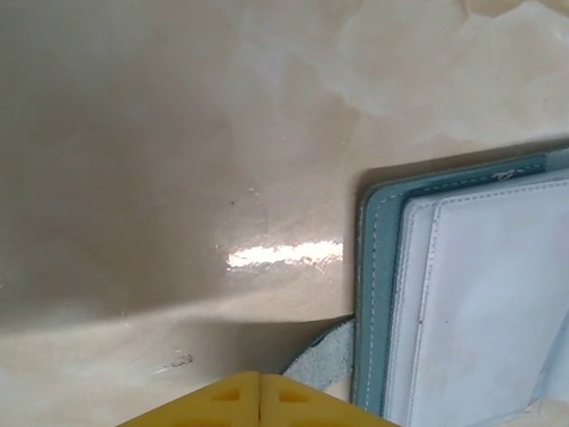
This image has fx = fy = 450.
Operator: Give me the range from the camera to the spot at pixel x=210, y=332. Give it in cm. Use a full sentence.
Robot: Along the camera's viewing axis, the spot at pixel x=210, y=332 is 11.4 cm out.
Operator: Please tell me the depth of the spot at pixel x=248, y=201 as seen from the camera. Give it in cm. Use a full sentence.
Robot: From the viewpoint of this photo, the spot at pixel x=248, y=201 is 10.4 cm away.
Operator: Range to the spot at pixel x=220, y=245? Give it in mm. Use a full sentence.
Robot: The estimated depth of the spot at pixel x=220, y=245 from the camera is 106 mm.
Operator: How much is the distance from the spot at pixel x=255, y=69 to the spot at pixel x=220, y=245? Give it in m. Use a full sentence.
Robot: A straight line from the spot at pixel x=255, y=69 to the spot at pixel x=220, y=245 would be 0.041 m long.
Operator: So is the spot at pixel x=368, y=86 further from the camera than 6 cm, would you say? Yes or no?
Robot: Yes
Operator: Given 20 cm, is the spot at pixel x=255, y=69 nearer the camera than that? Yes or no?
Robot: Yes
